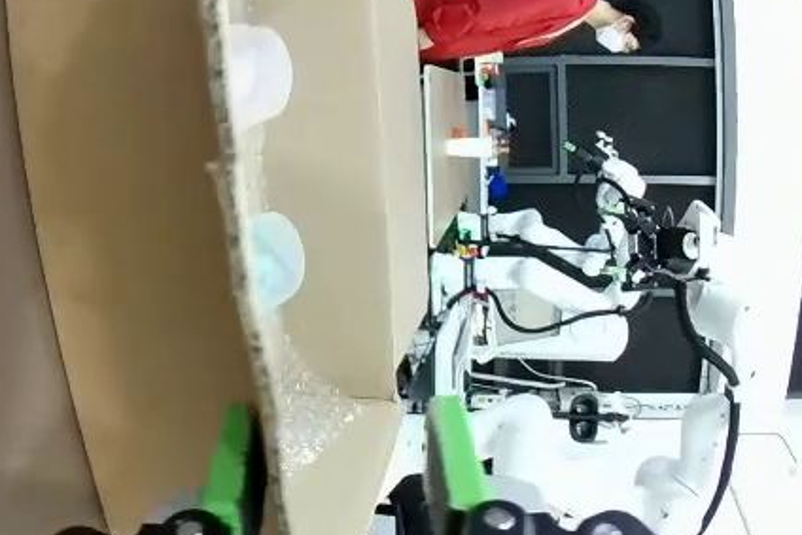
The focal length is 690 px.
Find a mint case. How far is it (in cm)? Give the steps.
Pixel: (275, 261)
Edges: (270, 211), (283, 303)
Size in pixels = √((283 - 270)² + (303 - 211)²) = 93 px
Physical size ≈ 6.1 cm
Distance from the camera = focal length × physical size / size in pixels = 690 × 6.1 / 93 = 45.3 cm
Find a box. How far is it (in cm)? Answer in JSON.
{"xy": [114, 131], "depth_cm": 24.1}
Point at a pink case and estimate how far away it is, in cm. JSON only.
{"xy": [260, 76], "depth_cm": 41.1}
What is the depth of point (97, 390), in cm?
28.2
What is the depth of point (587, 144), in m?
4.89
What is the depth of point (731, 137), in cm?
429.8
